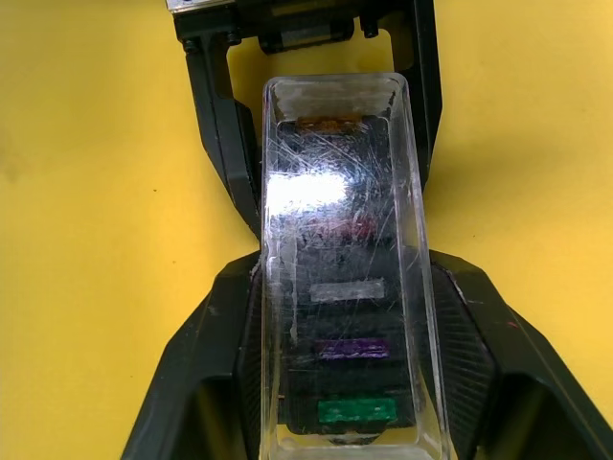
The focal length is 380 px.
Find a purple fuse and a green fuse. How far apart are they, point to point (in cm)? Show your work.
Purple fuse: at (351, 349), depth ≈ 8.5 cm
Green fuse: at (362, 409), depth ≈ 8.1 cm
Difference across the image ≈ 1.2 cm
Depth difference = 8.5 - 8.1 = 0.4 cm
Distance = sqrt(difference across the image^2 + depth difference^2) = sqrt(1.2^2 + 0.4^2) = 1.3 cm
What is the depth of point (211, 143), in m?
0.121
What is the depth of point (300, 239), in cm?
9.1
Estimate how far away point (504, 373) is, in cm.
5.7
